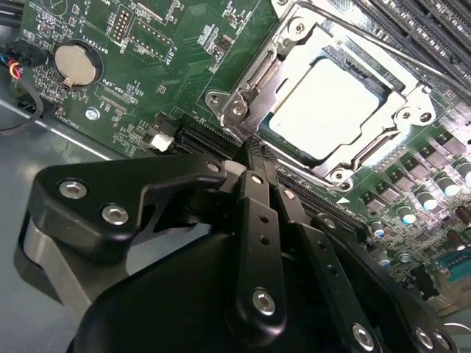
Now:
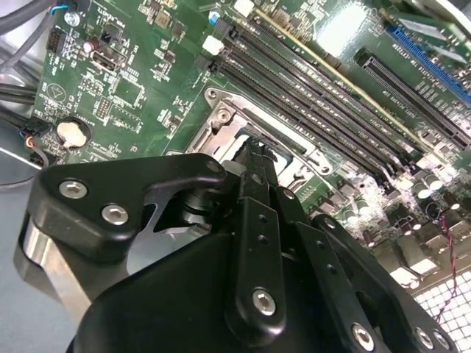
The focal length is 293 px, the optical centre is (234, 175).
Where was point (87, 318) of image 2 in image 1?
on the gripper
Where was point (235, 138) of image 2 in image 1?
[311, 66]
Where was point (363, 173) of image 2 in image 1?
out of view
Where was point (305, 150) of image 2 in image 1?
[402, 87]
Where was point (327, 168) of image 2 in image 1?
[428, 115]
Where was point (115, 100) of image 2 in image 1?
[139, 11]
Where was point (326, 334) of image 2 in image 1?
on the gripper
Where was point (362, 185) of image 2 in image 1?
[470, 141]
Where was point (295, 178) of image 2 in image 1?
[384, 129]
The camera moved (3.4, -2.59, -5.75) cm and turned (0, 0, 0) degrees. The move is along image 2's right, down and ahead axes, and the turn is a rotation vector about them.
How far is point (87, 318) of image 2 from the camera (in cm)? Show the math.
In image 1: it moves with the camera, so can't triangulate
Depth ≈ 5.3 cm
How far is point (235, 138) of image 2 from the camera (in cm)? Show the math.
In image 1: (311, 66)
Lens distortion: small
Without the rotation = (311, 66) rotated by (0, 0, 0) degrees = (311, 66)
Parallax in x = 311 − 235 = 76 px
Pixels from centre = 311 − 234 = 77 px
Depth = (focal length × move right − pixels from centre × move ahead) ÷ parallax = (293 × 3.4 − 77 × (-5.75)) ÷ 76 = (996.2 − (-442.75)) ÷ 76 = 1438.95 ÷ 76 = 18.9 cm
